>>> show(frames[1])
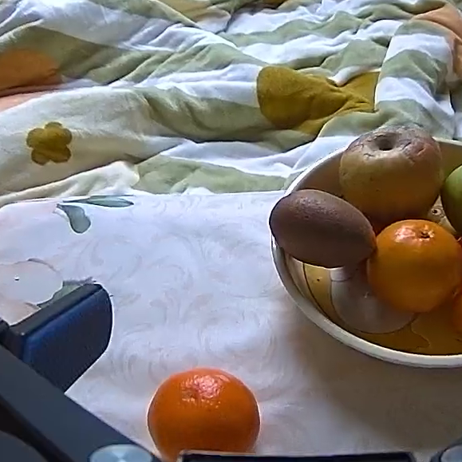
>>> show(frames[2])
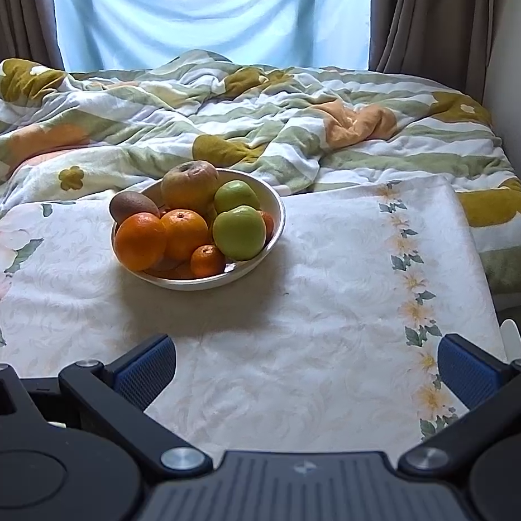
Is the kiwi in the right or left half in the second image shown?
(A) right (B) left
(B)
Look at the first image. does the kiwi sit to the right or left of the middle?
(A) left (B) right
(B)
